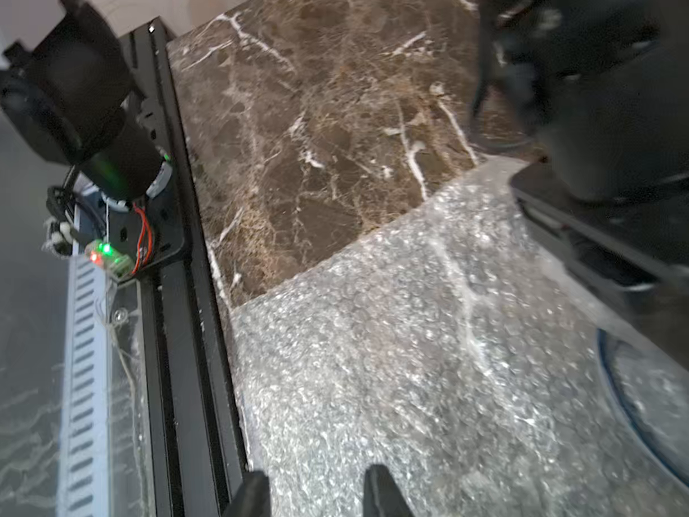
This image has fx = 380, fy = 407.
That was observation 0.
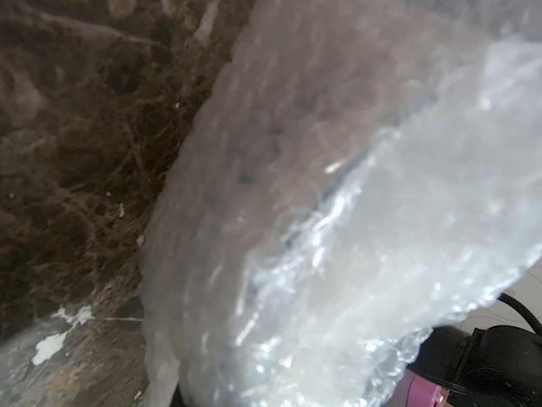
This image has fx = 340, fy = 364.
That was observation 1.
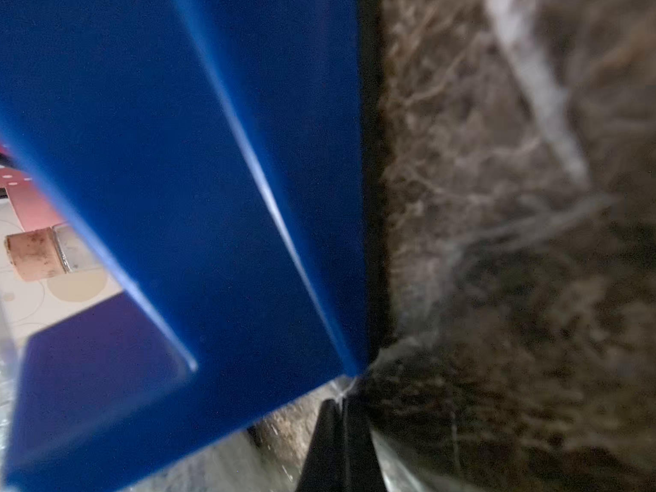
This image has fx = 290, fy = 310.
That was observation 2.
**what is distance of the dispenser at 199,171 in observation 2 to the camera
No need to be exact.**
4 cm.

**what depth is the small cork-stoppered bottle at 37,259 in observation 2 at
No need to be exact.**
31 cm.

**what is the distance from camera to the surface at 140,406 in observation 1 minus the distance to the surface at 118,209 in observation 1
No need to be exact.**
3 cm.

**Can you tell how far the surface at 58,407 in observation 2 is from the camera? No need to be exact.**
5 cm.

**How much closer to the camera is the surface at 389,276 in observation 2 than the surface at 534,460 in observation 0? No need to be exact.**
13 cm.

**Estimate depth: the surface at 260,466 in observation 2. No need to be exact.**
20 cm.

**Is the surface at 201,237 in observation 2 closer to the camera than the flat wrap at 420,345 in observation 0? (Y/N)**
Y.

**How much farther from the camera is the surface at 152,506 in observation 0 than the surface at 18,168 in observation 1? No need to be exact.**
14 cm.

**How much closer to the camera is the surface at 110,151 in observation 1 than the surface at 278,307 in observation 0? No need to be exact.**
17 cm.

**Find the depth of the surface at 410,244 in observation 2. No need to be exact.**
6 cm.

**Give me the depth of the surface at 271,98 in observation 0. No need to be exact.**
39 cm.

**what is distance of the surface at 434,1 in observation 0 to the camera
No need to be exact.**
41 cm.

